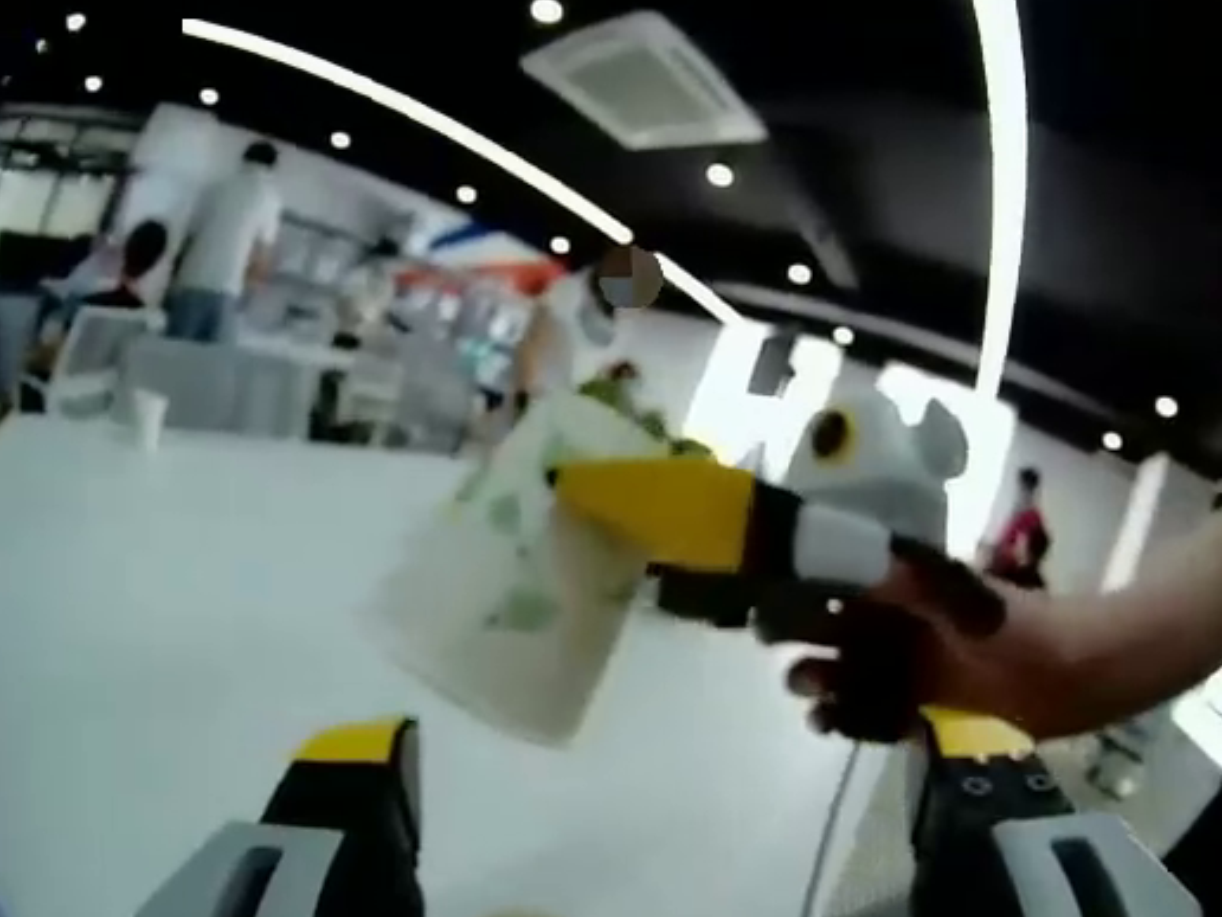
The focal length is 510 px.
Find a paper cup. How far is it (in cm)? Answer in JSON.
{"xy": [500, 605], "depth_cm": 11.7}
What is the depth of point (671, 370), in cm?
612.7
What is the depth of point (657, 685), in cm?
57.4
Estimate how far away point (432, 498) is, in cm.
92.1
